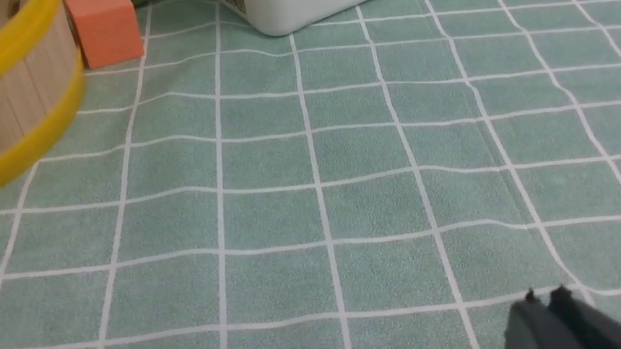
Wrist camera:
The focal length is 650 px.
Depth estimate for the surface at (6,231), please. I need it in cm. Maybe 30.2 cm.
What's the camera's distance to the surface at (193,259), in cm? Somewhere near 28.6 cm.
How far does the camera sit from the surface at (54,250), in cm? About 29.2 cm.
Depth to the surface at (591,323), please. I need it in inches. About 3.9 in.
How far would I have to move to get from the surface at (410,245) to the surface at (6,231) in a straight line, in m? 0.186 m or so.
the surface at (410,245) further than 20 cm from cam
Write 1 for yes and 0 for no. 1
